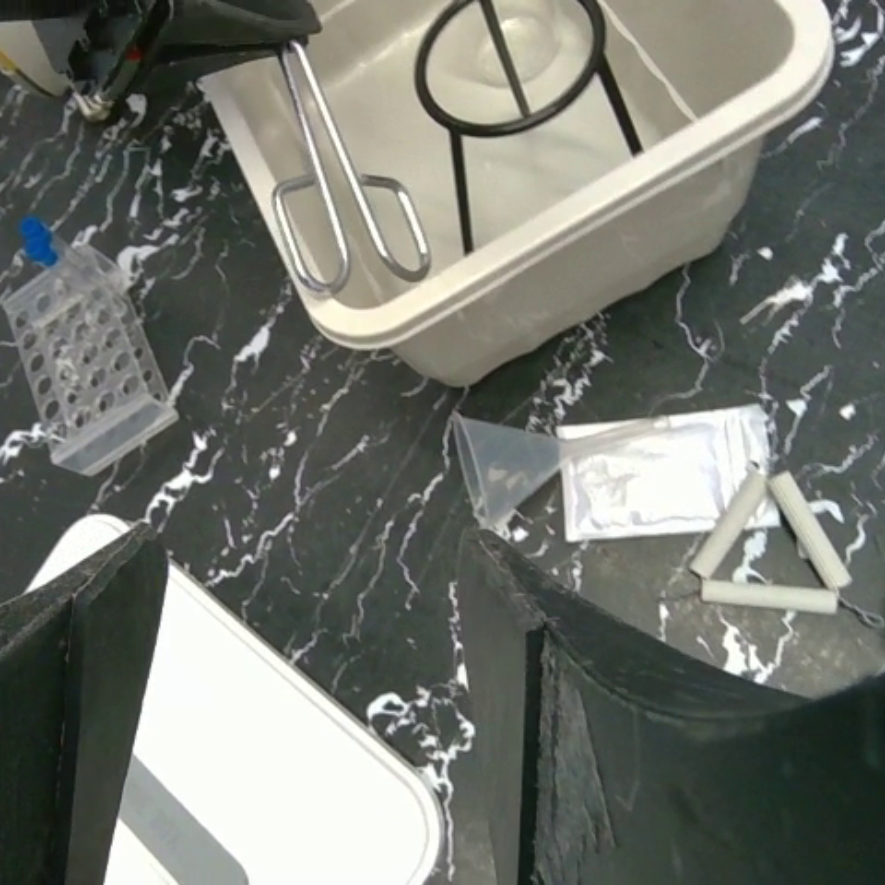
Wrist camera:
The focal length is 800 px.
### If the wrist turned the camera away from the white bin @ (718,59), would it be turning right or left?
left

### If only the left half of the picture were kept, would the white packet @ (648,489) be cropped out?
yes

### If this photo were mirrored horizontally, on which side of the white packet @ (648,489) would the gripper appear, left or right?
right

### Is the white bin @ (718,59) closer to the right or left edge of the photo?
right

